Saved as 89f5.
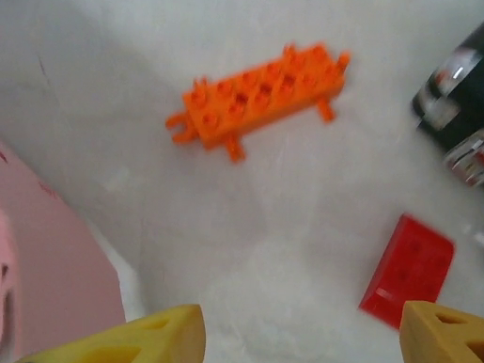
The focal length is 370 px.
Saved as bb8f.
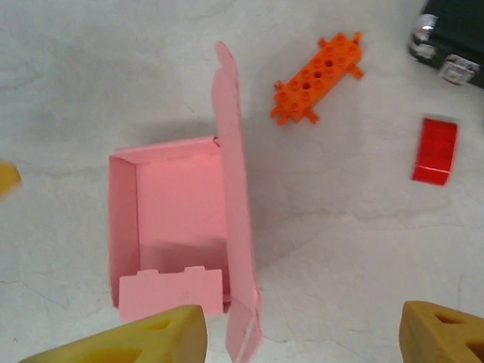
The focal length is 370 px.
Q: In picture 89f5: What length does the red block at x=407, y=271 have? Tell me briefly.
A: Estimated 5.9 centimeters.
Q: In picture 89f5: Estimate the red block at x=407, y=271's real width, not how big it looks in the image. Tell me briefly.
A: About 3.4 centimeters across.
